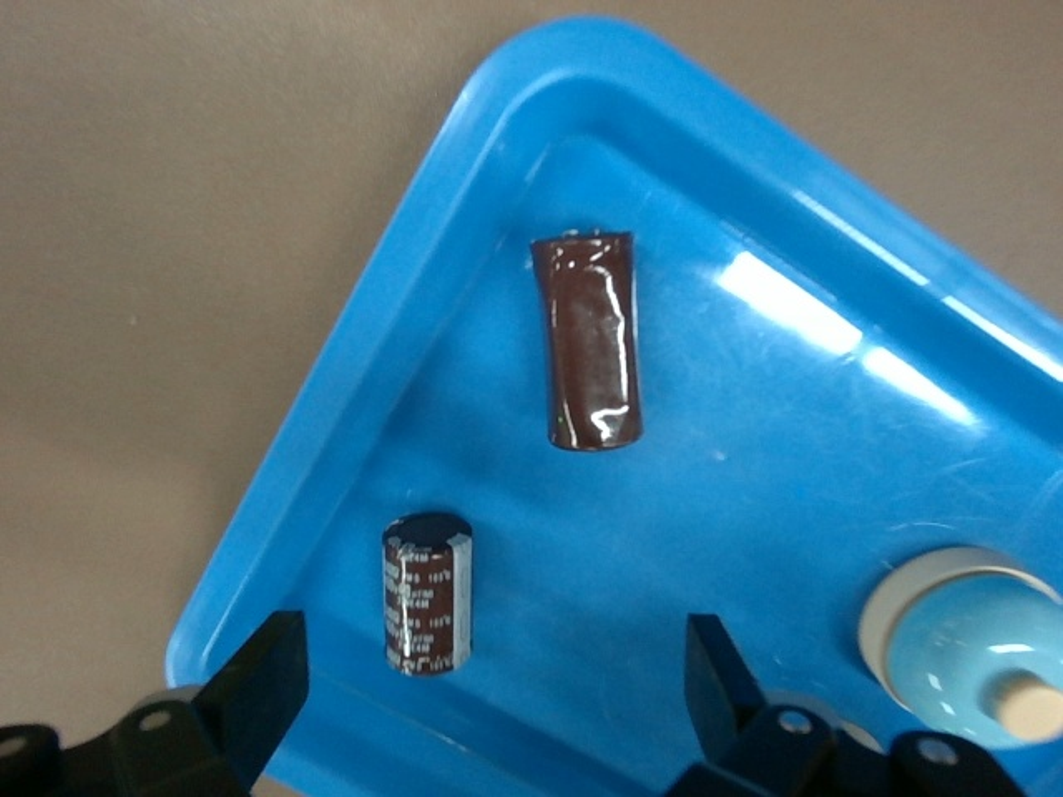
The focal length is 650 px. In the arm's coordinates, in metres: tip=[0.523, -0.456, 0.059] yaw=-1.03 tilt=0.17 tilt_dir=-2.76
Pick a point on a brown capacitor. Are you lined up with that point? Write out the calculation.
Brown capacitor: pixel (590, 341)
Going straight down, the gripper lands at: (512, 535)
Offset right in the picture ≈ 0.025 m
Offset up in the picture ≈ 0.073 m
Picture right, in the arm's axes = (cos(yaw), sin(yaw)) = (cos(-1.03), sin(-1.03)) = (0.515, -0.857)
Picture up, in the arm's axes = (-sin(yaw), cos(yaw)) = (0.857, 0.515)
Move = offset right × picture right + offset up × picture up = 0.025 × (0.515, -0.857) + 0.073 × (0.857, 0.515) = (0.075, 0.016) m
Goal = tip + move = (0.523, -0.456) + (0.075, 0.016) = (0.598, -0.440) m
Length of the move = √(0.075² + 0.016²) = 0.077 m
Lined up (within 0.02 m)? 0.077 ≥ 0.02, so no
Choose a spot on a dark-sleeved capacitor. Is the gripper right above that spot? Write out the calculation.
Dark-sleeved capacitor: pixel (427, 591)
Going straight down, the gripper lands at: (512, 535)
Offset right in the picture ≈ -0.024 m
Offset up in the picture ≈ -0.005 m
Picture right, in the arm's axes = (cos(yaw), sin(yaw)) = (cos(-1.03), sin(-1.03)) = (0.515, -0.857)
Picture up, in the arm's axes = (-sin(yaw), cos(yaw)) = (0.857, 0.515)
Move = offset right × picture right + offset up × picture up = -0.024 × (0.515, -0.857) + (-0.005) × (0.857, 0.515) = (-0.017, 0.018) m
Goal = tip + move = (0.523, -0.456) + (-0.017, 0.018) = (0.506, -0.438) m
Length of the move = √((-0.017)² + 0.018²) = 0.025 m
Lined up (within 0.02 m)? 0.025 ≥ 0.02, so no
